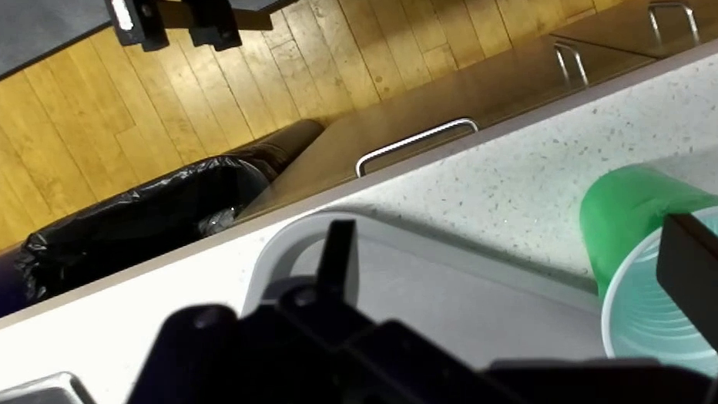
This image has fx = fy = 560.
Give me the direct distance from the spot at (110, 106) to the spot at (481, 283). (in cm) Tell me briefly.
Around 115cm, point to point.
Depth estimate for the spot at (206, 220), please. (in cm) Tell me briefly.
About 82cm from the camera.
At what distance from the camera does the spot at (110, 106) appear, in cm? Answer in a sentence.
The camera is 127cm from the spot at (110, 106).
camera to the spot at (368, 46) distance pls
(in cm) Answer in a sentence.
Its depth is about 115cm.
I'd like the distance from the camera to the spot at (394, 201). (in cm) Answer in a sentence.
It's about 34cm away.
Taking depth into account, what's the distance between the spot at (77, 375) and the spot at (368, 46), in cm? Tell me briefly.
Approximately 89cm.
